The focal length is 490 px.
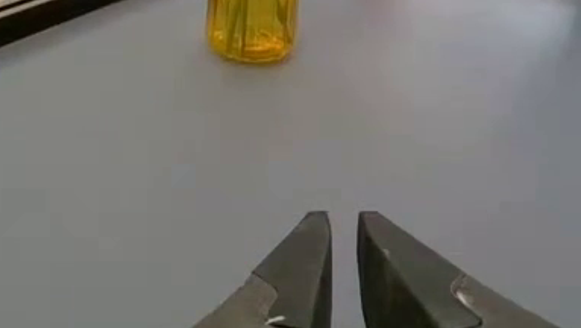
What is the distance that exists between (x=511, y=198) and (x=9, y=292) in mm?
252

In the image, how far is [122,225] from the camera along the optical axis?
9.00 inches

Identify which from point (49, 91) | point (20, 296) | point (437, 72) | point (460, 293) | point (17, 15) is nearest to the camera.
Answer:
point (460, 293)

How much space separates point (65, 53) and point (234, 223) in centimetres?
18.6

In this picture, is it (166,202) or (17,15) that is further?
(17,15)

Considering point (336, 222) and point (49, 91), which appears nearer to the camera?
point (336, 222)

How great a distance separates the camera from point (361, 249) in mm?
95

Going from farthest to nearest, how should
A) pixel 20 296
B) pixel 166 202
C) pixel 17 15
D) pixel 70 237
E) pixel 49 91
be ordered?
pixel 17 15 > pixel 49 91 > pixel 166 202 > pixel 70 237 > pixel 20 296

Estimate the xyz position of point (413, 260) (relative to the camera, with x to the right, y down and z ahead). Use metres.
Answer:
(0.020, 0.015, 0.079)

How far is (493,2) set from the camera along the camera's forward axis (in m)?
0.502

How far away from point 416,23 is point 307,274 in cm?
40.7

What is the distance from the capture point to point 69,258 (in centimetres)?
21.2

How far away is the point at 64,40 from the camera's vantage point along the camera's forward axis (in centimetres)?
34.2

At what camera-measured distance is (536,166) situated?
30.3 centimetres

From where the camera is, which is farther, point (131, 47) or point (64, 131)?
point (131, 47)

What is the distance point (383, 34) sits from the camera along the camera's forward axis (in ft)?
1.351

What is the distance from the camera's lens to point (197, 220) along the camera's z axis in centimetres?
23.7

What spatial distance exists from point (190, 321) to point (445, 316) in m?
0.154

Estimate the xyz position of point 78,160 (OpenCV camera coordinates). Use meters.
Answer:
(-0.110, -0.002, 0.256)

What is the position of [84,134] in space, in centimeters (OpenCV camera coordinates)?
(-11.4, -1.6, 27.2)

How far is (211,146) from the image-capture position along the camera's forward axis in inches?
10.95

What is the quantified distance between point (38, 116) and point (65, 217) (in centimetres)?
8.3

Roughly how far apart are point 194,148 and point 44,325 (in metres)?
0.119
